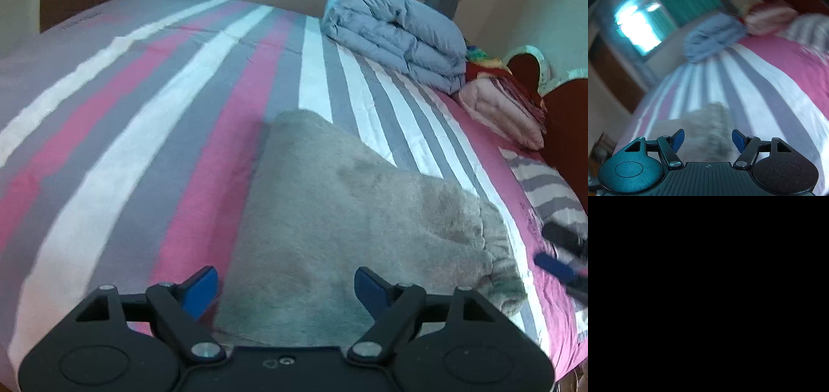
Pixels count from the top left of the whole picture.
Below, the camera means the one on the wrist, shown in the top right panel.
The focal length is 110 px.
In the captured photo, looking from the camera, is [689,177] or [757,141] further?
[757,141]

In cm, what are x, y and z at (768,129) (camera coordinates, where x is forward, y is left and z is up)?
(21.3, -13.0, -5.4)

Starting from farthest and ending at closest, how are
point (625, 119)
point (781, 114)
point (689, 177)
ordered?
point (625, 119)
point (781, 114)
point (689, 177)

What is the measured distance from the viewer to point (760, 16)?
0.568 m

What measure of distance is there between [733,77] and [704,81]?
0.558ft

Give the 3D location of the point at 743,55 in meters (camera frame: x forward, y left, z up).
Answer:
(0.543, -0.187, 0.267)

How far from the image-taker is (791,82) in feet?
0.838

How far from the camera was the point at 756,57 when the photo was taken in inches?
17.87

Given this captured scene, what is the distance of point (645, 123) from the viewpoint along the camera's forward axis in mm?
640

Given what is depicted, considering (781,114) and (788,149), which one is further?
(781,114)

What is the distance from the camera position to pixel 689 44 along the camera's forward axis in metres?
0.818

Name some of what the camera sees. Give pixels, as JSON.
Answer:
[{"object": "pants", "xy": [708, 123]}]

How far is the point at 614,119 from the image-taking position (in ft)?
6.006

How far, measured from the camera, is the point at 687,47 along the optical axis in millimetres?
834

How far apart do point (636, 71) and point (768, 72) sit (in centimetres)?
211.3

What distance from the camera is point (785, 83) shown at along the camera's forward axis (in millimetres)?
266

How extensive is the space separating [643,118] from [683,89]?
386mm

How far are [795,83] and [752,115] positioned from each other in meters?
0.162
